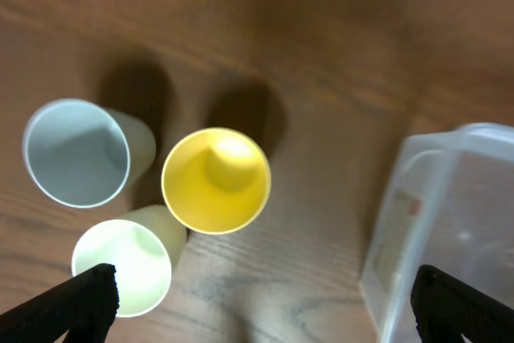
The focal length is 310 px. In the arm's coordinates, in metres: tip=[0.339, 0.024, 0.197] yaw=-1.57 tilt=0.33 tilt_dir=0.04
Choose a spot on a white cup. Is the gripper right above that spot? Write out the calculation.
White cup: at (89, 146)
Spot straight below the gripper: (260, 196)
Offset right in the image: about -0.158 m
Offset up in the image: about 0.032 m
Image right, in the arm's axes = (cos(yaw), sin(yaw)) = (cos(-1.57), sin(-1.57)) = (0.001, -1.000)
Image up, in the arm's axes = (-sin(yaw), cos(yaw)) = (1.000, 0.001)
Move = offset right * image right + offset up * image up = -0.158 * (0.001, -1.000) + 0.032 * (1.000, 0.001) = (0.032, 0.158) m
Target = tip + move = (0.339, 0.024) + (0.032, 0.158) = (0.371, 0.182) m
Distance to move = sqrt(0.032^2 + 0.158^2) = 0.161 m
Lined up (within 0.02 m)? 0.161 >= 0.02, so no
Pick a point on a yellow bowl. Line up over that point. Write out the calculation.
Yellow bowl: at (216, 171)
Spot straight below the gripper: (260, 196)
Offset right in the image: about -0.044 m
Offset up in the image: about 0.009 m
Image right, in the arm's axes = (cos(yaw), sin(yaw)) = (cos(-1.57), sin(-1.57)) = (0.001, -1.000)
Image up, in the arm's axes = (-sin(yaw), cos(yaw)) = (1.000, 0.001)
Move = offset right * image right + offset up * image up = -0.044 * (0.001, -1.000) + 0.009 * (1.000, 0.001) = (0.009, 0.044) m
Target = tip + move = (0.339, 0.024) + (0.009, 0.044) = (0.348, 0.068) m
Distance to move = sqrt(0.009^2 + 0.044^2) = 0.045 m
Lined up before moving (within 0.02 m)? 0.045 >= 0.02, so no
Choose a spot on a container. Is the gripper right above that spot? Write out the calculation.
Container: at (470, 222)
Spot straight below the gripper: (260, 196)
Offset right in the image: about 0.207 m
Offset up in the image: about -0.038 m
Image right, in the arm's axes = (cos(yaw), sin(yaw)) = (cos(-1.57), sin(-1.57)) = (0.001, -1.000)
Image up, in the arm's axes = (-sin(yaw), cos(yaw)) = (1.000, 0.001)
Move = offset right * image right + offset up * image up = 0.207 * (0.001, -1.000) + (-0.038) * (1.000, 0.001) = (-0.038, -0.207) m
Target = tip + move = (0.339, 0.024) + (-0.038, -0.207) = (0.301, -0.183) m
Distance to move = sqrt((-0.038)^2 + (-0.207)^2) = 0.210 m
Lined up (within 0.02 m)? 0.210 >= 0.02, so no
